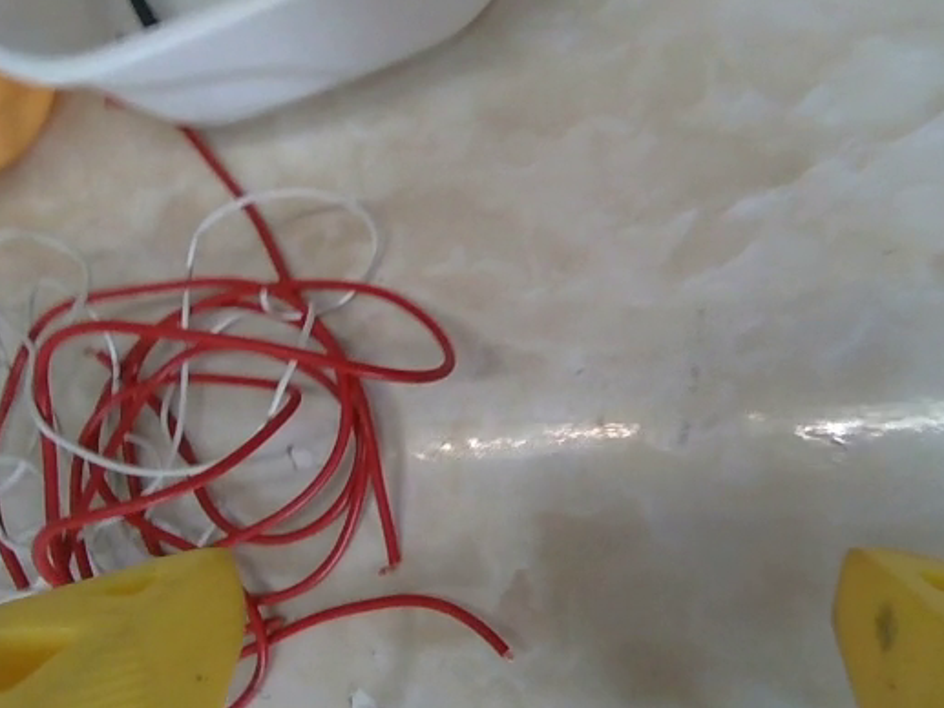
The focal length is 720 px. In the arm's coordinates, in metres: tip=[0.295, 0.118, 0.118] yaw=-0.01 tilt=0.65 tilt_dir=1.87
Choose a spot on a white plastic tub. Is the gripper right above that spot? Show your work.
White plastic tub: at (240, 50)
Where the gripper would land: (627, 505)
Offset right in the picture: about -0.089 m
Offset up in the picture: about 0.115 m
Picture right, in the arm's axes = (cos(yaw), sin(yaw)) = (cos(-0.01), sin(-0.01)) = (1.000, -0.010)
Picture up, in the arm's axes = (-sin(yaw), cos(yaw)) = (0.010, 1.000)
Move = offset right * picture right + offset up * picture up = -0.089 * (1.000, -0.010) + 0.115 * (0.010, 1.000) = (-0.088, 0.116) m
Goal = tip + move = (0.295, 0.118) + (-0.088, 0.116) = (0.207, 0.234) m
Length of the move = sqrt((-0.088)^2 + 0.116^2) = 0.146 m
Lined up (within 0.02 m)? 0.146 >= 0.02, so no
